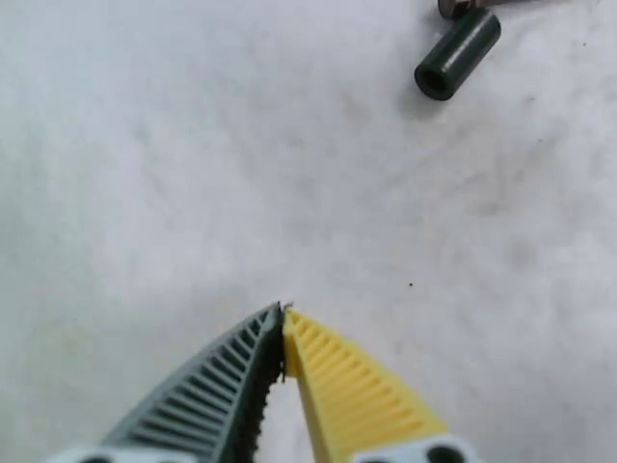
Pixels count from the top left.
What's the depth of the spot at (x=259, y=179) in this frame? Use m. Use a full sentence.
From the look of it, the spot at (x=259, y=179) is 0.167 m from the camera.
What's the depth of the spot at (x=507, y=433) in this frame? Use m. Use a full sentence.
From the look of it, the spot at (x=507, y=433) is 0.140 m from the camera.
What's the depth of the spot at (x=603, y=261) in this frame? Use m. Use a full sentence.
From the look of it, the spot at (x=603, y=261) is 0.155 m from the camera.
What's the depth of the spot at (x=91, y=30) in this frame? Use m. Use a full sentence.
From the look of it, the spot at (x=91, y=30) is 0.190 m from the camera.
What's the depth of the spot at (x=184, y=104) in this frame? Use m. Use a full sentence.
From the look of it, the spot at (x=184, y=104) is 0.177 m from the camera.
What's the depth of the spot at (x=14, y=247) in this frame? Use m. Use a full sentence.
From the look of it, the spot at (x=14, y=247) is 0.162 m from the camera.
Does the spot at (x=388, y=125) fall at a range of less than 0.3 m from the camera? (Y/N)
Y
how far the spot at (x=259, y=179) from the spot at (x=184, y=104)
Use m. Reply in plain English.
Straight-line distance, the spot at (x=259, y=179) to the spot at (x=184, y=104): 0.046 m.
